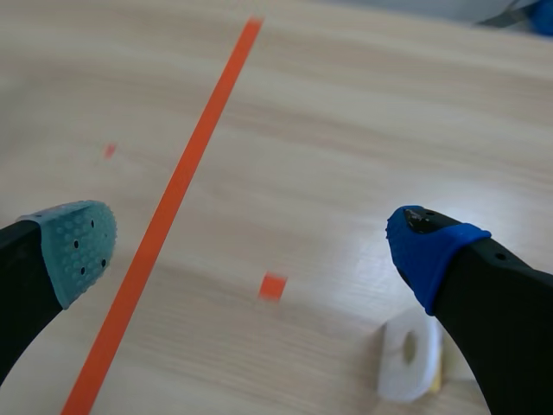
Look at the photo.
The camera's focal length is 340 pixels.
Q: Pixel x=448, y=284 is less than 4.2 centimetres from camera, true? Return a boolean.
A: False
Q: depth of pixel x=384, y=318
No need to be exact. Say it as you would aloud.
A: Twenty-seven centimetres
Q: Measure how far pixel x=500, y=15 and pixel x=153, y=157 are from each other. No need to be exact. Say it as you would aloud.
A: One hundred sixty centimetres
